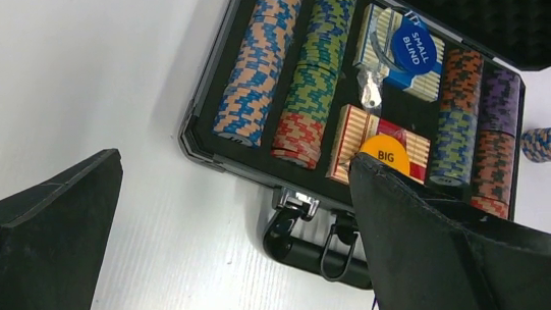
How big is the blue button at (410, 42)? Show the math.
Actual size ~ 5.8 cm
Endpoints: (402, 17), (421, 74)
Size in pixels = sqrt((421 - 402)**2 + (74 - 17)**2) = 60 px
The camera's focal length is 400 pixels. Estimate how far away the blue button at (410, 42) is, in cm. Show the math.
Depth = focal length * actual size / size in pixels = 400 * 5.8 / 60 = 38.7 cm
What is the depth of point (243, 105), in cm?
30.3
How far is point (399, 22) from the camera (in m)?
0.371
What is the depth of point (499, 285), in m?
0.064
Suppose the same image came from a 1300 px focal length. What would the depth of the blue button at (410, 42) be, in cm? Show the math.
Depth = focal length * actual size / size in pixels = 1300 * 5.8 / 60 = 125.7 cm
